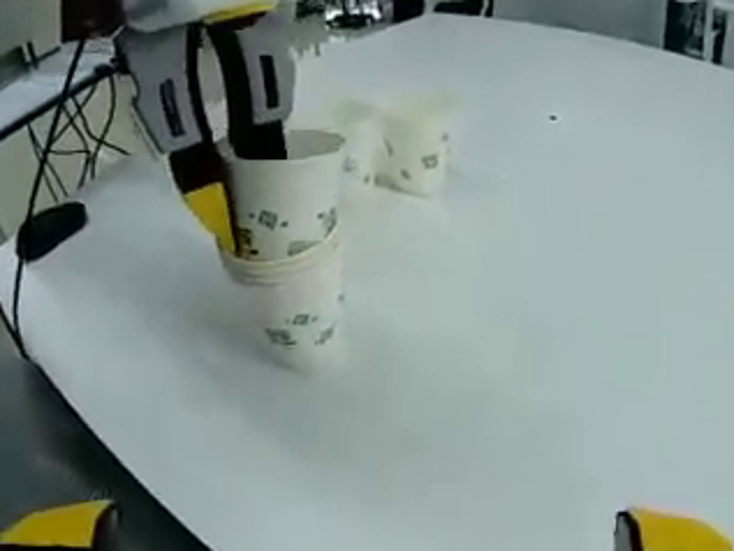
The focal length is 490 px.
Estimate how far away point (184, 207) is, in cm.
50.3
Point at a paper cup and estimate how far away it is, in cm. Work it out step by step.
Pixel: (285, 200)
Endpoints: (232, 195), (336, 195)
Apparent size = 336 − 232 = 104 px
True size ≈ 5.4 cm
Distance = focal length × true size ÷ apparent size = 490 × 5.4 ÷ 104 = 25.4 cm
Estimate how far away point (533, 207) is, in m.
0.436
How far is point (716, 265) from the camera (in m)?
0.349
